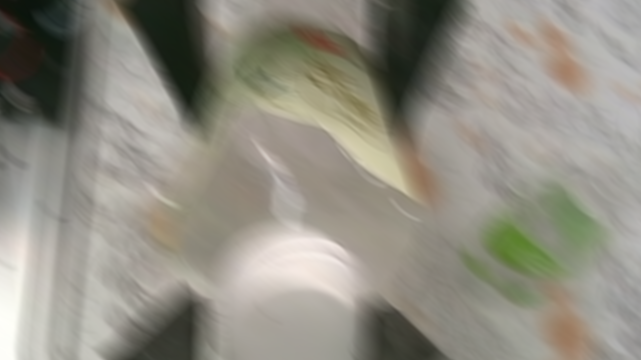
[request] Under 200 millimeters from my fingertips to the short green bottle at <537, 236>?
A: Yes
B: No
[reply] B
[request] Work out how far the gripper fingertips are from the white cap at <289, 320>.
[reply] 7 millimeters.
